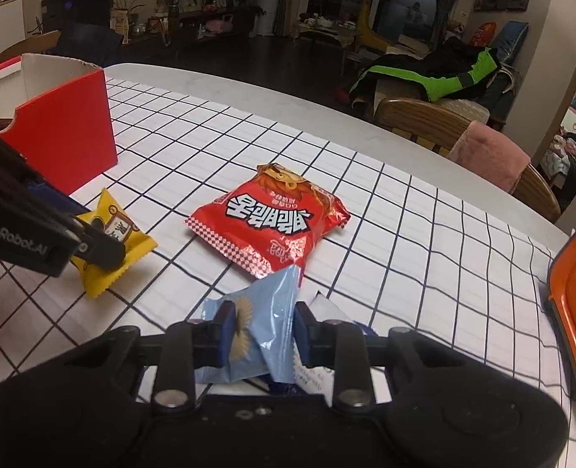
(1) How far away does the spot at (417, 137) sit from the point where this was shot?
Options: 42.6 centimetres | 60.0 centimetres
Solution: 60.0 centimetres
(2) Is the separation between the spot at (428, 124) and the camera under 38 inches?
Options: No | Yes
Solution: Yes
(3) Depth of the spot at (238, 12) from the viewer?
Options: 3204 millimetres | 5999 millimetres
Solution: 3204 millimetres
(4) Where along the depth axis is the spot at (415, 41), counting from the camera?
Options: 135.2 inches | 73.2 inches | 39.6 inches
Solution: 135.2 inches
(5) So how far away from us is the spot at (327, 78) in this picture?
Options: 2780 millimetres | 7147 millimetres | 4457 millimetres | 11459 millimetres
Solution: 2780 millimetres
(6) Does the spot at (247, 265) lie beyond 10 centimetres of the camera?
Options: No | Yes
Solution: Yes
